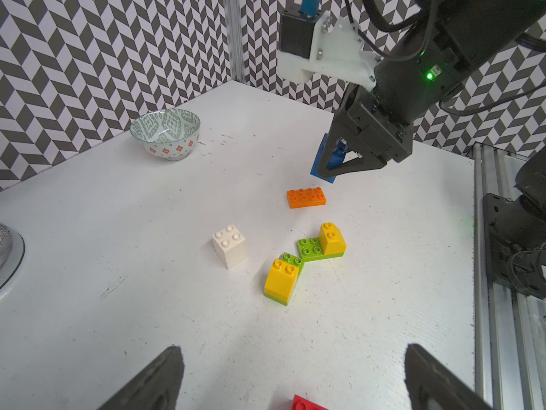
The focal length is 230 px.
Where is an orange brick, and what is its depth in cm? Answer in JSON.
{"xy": [306, 196], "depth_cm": 38.4}
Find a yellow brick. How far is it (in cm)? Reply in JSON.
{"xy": [281, 281], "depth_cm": 26.5}
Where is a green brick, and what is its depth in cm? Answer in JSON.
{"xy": [292, 259], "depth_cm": 30.0}
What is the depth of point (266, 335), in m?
0.25
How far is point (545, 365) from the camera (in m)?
0.25
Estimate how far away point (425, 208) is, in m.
0.40
